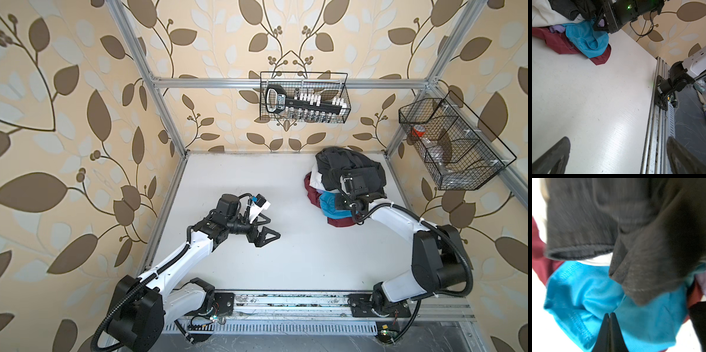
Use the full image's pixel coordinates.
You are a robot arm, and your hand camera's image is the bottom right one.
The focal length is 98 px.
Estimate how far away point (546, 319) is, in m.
0.175
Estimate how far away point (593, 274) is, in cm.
12.1
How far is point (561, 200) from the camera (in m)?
0.085
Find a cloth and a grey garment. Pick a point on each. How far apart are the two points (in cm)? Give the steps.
Cloth: pixel (588, 290), depth ~ 12.6 cm
Grey garment: pixel (582, 223), depth ~ 8.5 cm
Offset in the image plane ~ 6.6 cm
Depth offset = 12.6 - 8.5 = 4.1 cm
Straight-line distance = sqrt(offset in the image plane**2 + depth offset**2) = sqrt(6.6**2 + 4.1**2) = 7.8 cm
